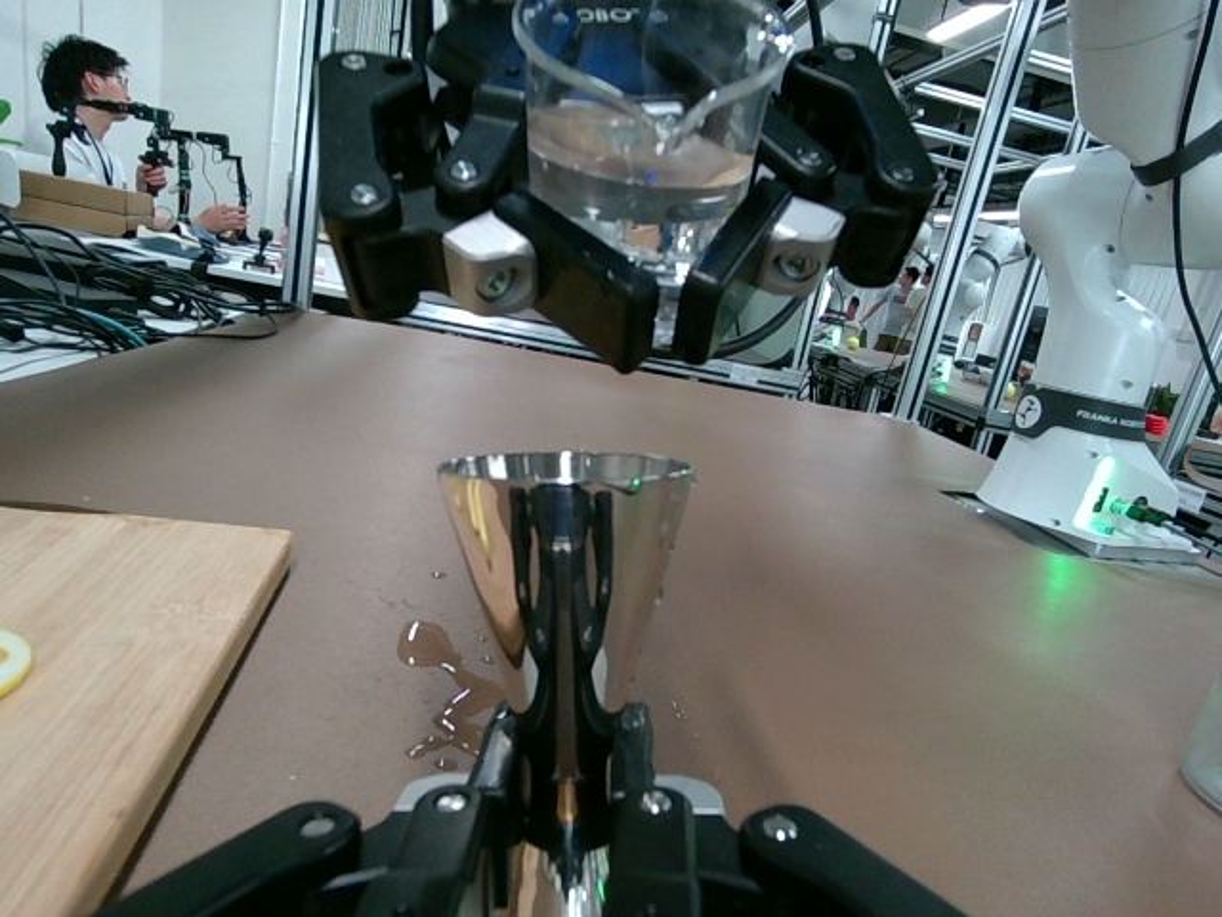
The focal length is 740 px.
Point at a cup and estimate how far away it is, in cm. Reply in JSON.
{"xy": [646, 96], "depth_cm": 16.6}
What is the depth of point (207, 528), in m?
0.369
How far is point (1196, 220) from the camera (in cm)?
57.4
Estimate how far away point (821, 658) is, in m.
0.408
